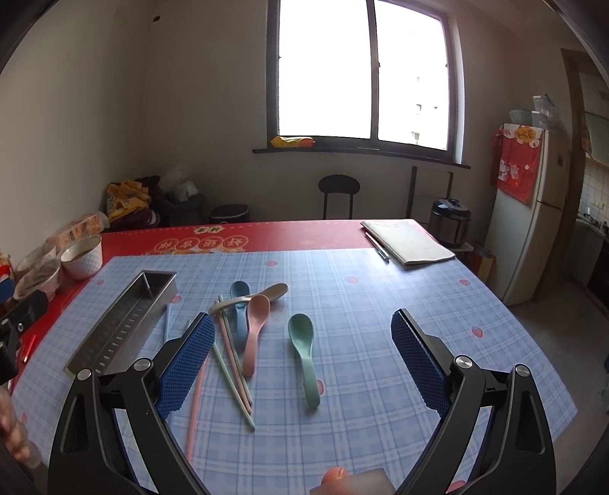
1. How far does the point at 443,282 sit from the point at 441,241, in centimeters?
About 98 cm.
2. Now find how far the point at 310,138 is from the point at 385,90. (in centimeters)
About 70 cm.
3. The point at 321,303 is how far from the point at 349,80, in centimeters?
About 151 cm.
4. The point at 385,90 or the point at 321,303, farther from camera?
The point at 385,90.
